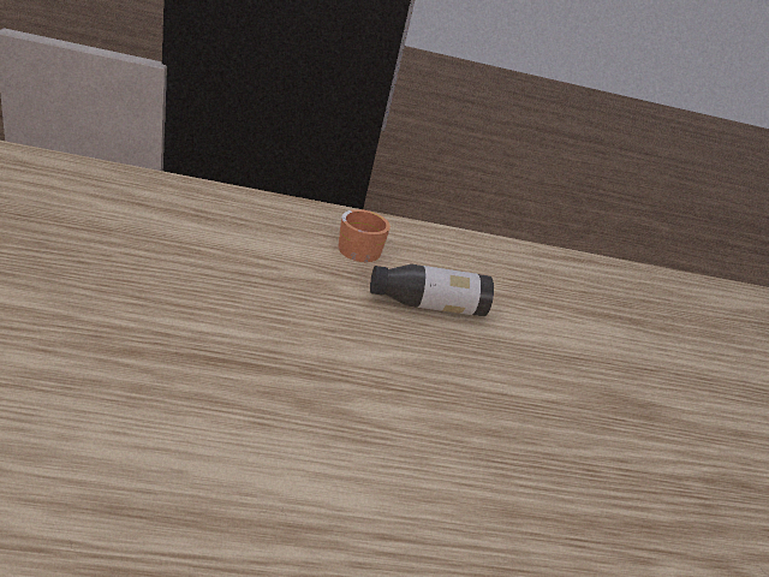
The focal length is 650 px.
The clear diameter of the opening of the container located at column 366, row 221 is 4.8 centimetres.
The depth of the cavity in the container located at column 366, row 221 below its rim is 3.7 centimetres.
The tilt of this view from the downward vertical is 57 degrees.
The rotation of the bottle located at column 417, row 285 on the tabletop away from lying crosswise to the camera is 4 degrees.
